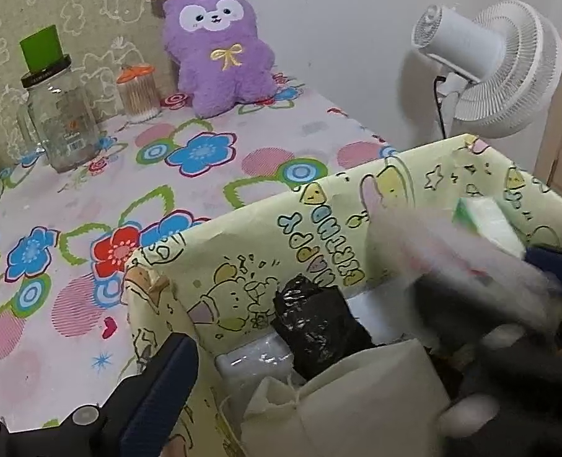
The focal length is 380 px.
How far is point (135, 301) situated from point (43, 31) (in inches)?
16.26

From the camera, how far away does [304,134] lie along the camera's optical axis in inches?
16.22

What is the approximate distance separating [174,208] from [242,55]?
24.4cm

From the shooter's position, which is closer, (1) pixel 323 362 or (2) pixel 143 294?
(2) pixel 143 294

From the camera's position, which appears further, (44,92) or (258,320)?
(44,92)

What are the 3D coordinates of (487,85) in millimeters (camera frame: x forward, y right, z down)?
(571, 359, -258)

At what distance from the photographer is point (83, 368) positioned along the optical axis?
23.0 cm

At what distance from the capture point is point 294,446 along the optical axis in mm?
131

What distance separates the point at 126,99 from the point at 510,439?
22.22 inches

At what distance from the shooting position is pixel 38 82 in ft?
1.210

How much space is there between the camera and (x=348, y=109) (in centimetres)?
74.5

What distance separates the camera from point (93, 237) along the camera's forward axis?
0.335m

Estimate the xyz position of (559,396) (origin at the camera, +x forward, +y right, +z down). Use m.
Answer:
(0.049, 0.047, 0.030)

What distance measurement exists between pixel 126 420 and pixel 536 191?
0.190 meters

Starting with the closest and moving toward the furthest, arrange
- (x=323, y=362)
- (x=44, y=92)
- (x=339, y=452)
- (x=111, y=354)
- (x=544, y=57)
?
1. (x=339, y=452)
2. (x=323, y=362)
3. (x=111, y=354)
4. (x=44, y=92)
5. (x=544, y=57)

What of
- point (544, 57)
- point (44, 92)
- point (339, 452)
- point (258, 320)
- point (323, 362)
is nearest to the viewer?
point (339, 452)

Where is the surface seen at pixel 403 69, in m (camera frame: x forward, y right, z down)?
(0.731, 0.251, -0.339)

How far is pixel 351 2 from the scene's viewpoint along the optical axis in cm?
60.3

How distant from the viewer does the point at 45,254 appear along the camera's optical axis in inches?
12.90

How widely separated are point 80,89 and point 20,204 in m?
0.165

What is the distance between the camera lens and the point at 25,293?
29.2 cm

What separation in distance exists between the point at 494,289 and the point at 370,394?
2.83 inches

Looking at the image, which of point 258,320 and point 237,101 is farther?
point 237,101
